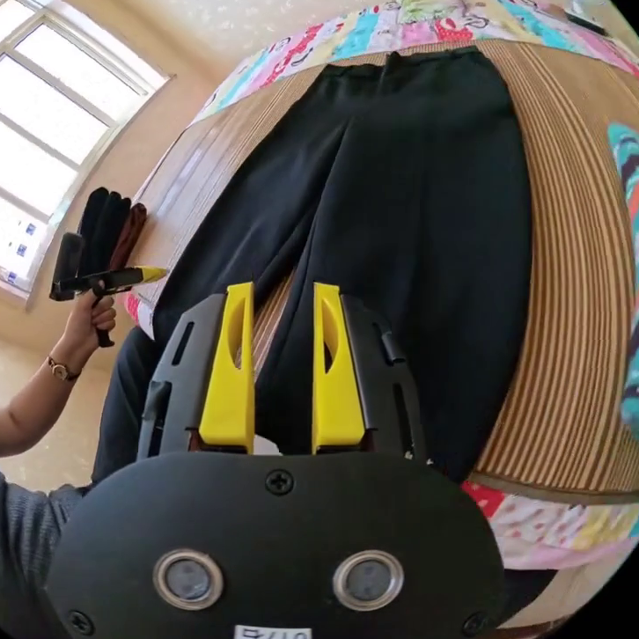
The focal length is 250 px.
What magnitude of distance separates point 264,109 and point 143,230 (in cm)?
52.1

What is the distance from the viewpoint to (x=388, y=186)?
0.235 meters

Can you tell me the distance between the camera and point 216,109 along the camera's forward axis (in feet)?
2.366

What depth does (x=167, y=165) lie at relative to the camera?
29.15 inches

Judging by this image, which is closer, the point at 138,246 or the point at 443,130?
the point at 443,130

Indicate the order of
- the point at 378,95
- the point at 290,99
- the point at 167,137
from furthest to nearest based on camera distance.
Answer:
1. the point at 167,137
2. the point at 290,99
3. the point at 378,95

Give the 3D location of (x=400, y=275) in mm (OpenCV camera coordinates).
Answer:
(72, -38, 212)

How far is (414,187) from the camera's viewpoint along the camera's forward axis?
22.6 centimetres

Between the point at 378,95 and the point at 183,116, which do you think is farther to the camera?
the point at 183,116

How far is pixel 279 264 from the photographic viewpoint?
27.6cm

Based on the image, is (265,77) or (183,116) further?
(183,116)

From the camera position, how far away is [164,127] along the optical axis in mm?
1038

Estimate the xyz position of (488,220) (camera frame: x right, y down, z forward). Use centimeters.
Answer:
(15.9, -8.4, 19.0)

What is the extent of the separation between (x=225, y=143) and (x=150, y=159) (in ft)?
3.471

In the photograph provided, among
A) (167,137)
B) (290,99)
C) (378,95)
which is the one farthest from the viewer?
(167,137)

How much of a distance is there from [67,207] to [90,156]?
1.240 ft

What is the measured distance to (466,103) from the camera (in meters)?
0.217

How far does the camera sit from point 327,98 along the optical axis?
0.360 meters

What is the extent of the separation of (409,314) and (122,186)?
1.640m

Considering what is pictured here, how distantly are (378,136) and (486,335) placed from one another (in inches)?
10.03

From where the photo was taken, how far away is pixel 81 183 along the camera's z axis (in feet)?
2.651

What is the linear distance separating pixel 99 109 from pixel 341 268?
1905 mm

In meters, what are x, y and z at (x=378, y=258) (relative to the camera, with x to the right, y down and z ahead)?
(0.055, -0.055, 0.220)
